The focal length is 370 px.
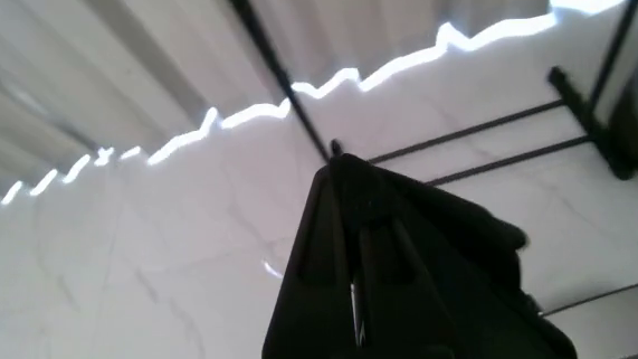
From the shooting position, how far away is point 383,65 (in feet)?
4.406

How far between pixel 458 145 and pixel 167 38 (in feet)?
3.278

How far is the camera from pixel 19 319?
1.271m

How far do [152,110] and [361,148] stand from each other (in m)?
0.876

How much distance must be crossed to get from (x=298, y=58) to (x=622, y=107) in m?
0.934

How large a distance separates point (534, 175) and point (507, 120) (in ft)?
0.652

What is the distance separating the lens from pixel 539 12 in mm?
1204

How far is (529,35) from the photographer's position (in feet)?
4.027

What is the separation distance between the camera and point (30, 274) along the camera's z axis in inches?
54.15

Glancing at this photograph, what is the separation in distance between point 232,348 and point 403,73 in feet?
3.498

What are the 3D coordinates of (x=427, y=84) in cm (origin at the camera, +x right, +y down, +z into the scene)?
(37.7, -33.0, 127.9)

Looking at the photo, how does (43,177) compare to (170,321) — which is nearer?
(170,321)

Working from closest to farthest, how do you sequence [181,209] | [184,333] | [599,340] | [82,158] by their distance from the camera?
[599,340]
[184,333]
[181,209]
[82,158]

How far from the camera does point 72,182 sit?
156.9 centimetres

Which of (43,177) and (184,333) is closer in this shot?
(184,333)

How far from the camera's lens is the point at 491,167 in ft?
3.482

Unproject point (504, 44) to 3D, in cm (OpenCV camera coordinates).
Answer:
(63.1, -46.0, 125.1)

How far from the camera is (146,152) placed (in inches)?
59.50

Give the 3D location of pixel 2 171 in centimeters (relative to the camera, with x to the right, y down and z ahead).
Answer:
(-143.6, -3.6, 160.9)

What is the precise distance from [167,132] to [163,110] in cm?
10.2

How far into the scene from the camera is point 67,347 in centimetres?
115.3

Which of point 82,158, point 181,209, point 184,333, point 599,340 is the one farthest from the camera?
point 82,158

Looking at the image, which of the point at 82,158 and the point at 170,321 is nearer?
the point at 170,321
